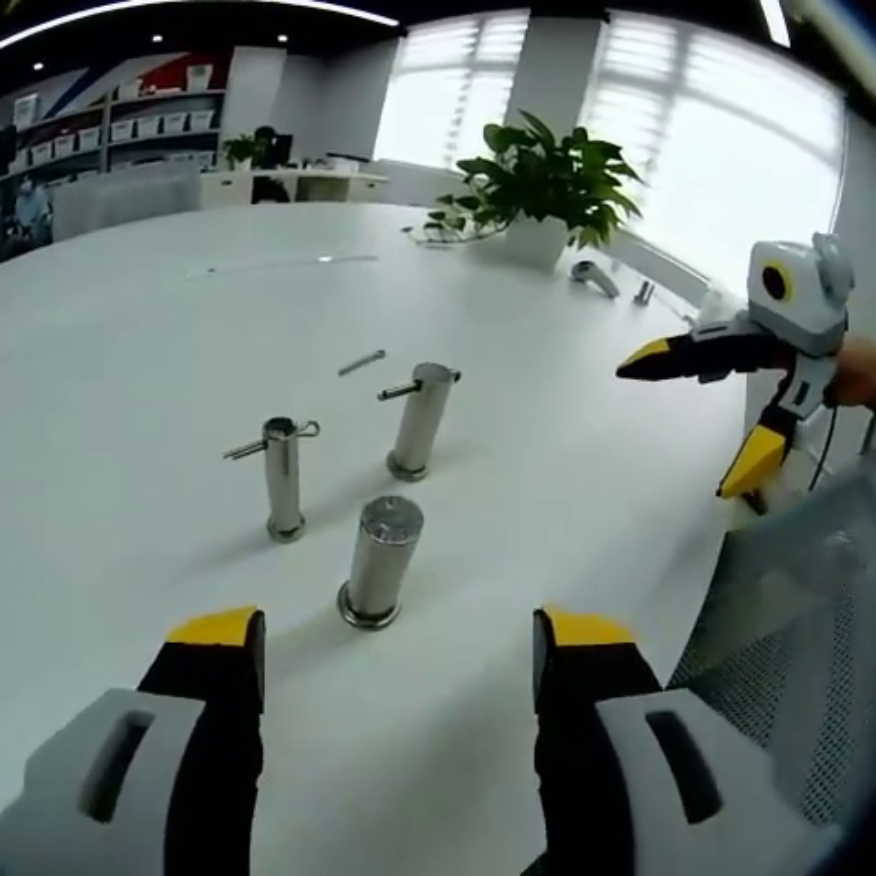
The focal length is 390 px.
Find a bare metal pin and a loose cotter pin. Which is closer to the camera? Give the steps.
Bare metal pin: pixel (384, 557), depth ≈ 11.6 cm
Loose cotter pin: pixel (362, 362), depth ≈ 30.1 cm
Comparison: 11.6 < 30.1
Answer: bare metal pin
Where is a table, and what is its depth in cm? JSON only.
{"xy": [59, 458], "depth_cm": 17.5}
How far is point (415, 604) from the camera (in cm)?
16.2
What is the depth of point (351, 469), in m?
0.216
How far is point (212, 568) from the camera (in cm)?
15.6
